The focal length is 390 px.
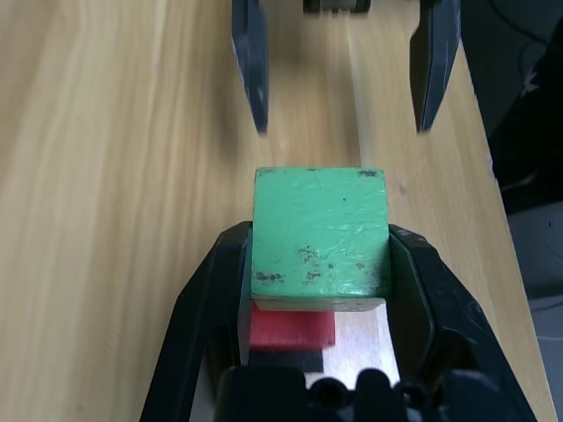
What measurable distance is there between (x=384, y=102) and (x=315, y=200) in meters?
0.197

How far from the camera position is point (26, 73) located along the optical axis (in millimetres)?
282

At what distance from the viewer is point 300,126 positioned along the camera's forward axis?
10.71 inches

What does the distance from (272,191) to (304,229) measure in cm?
1.5

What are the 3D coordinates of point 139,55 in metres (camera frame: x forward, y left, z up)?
(0.294, 0.105, 0.115)

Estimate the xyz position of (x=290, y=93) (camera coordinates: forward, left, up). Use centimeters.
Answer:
(28.4, -0.7, 8.5)

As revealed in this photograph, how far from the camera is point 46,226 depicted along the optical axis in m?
0.235

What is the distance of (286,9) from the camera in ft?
1.045

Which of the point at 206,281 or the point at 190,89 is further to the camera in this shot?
the point at 190,89

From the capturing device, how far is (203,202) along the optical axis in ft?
0.807

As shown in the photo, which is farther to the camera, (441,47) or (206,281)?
(441,47)

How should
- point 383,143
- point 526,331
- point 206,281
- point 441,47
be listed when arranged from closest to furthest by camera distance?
point 206,281 → point 441,47 → point 526,331 → point 383,143

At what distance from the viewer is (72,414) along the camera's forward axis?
0.636 ft

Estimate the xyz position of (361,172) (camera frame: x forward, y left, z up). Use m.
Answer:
(0.116, -0.024, 0.011)

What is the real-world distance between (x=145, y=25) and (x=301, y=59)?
0.410ft

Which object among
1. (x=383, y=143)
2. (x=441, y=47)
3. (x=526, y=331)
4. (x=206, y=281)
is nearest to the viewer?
(x=206, y=281)

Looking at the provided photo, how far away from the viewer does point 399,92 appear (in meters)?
0.287

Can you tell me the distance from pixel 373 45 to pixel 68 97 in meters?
0.227

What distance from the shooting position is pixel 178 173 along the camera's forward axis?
254 mm

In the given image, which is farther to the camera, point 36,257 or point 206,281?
point 36,257

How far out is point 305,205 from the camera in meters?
0.113
